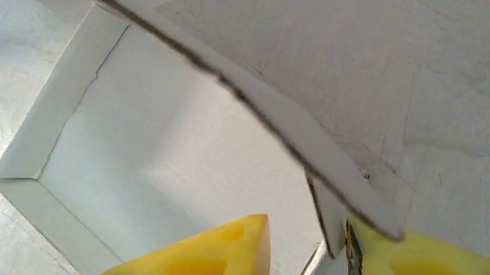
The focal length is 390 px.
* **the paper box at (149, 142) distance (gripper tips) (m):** 0.184
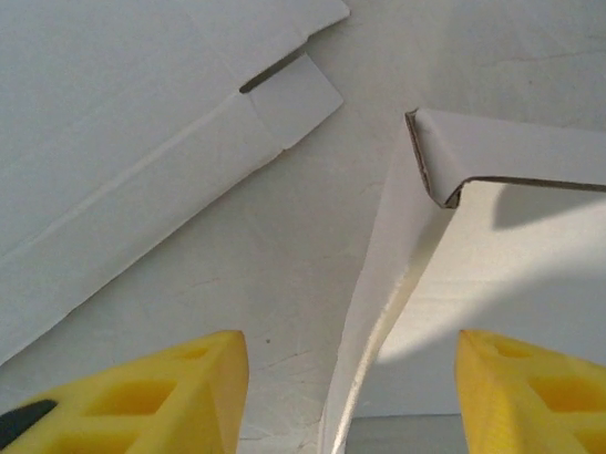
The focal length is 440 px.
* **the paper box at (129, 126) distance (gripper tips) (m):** 0.100
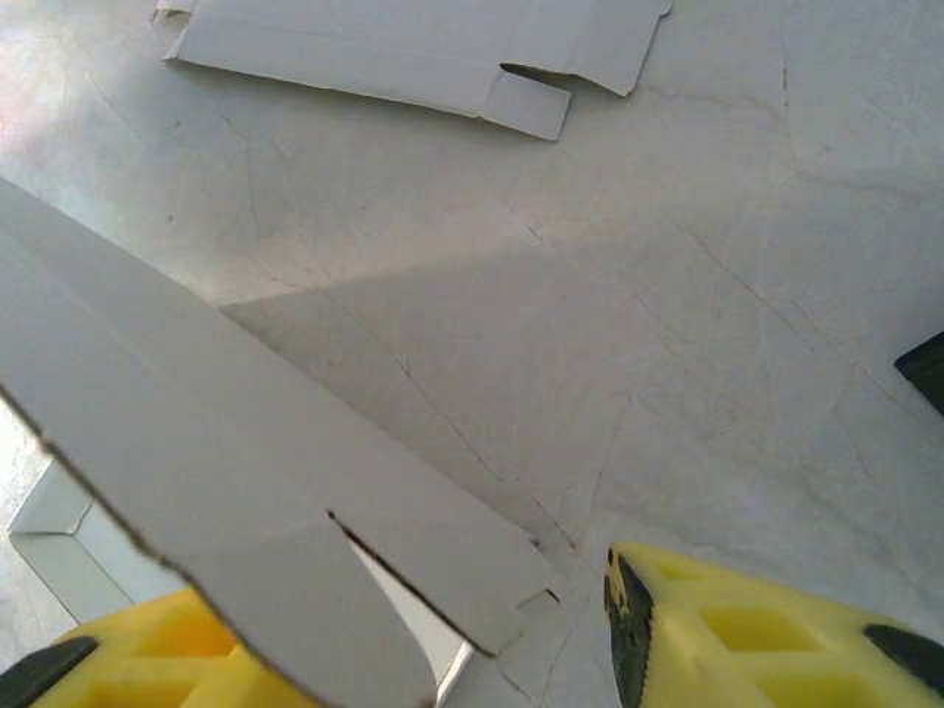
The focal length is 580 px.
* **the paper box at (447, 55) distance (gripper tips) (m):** 0.243
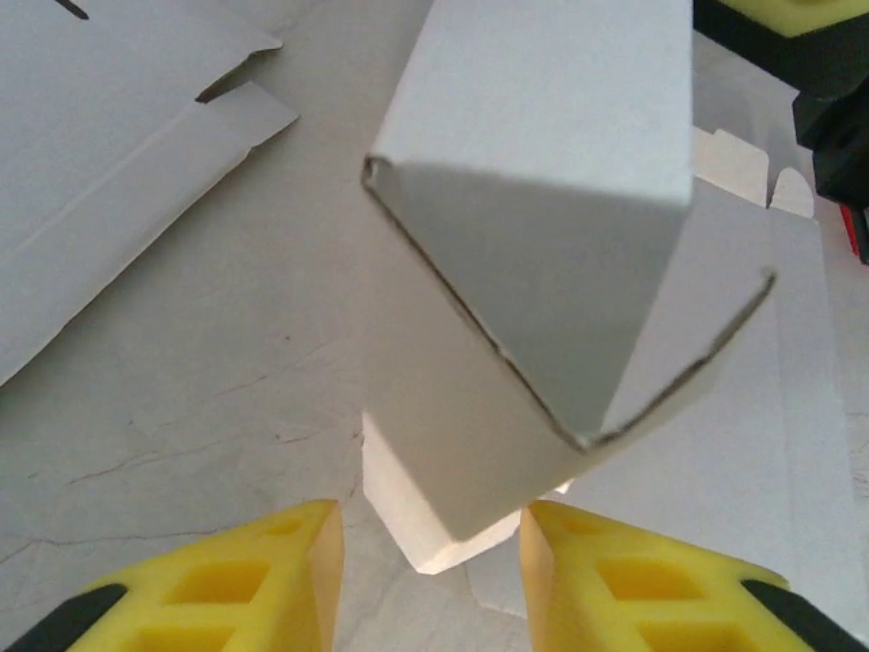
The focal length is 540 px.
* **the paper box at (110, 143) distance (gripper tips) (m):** 0.160
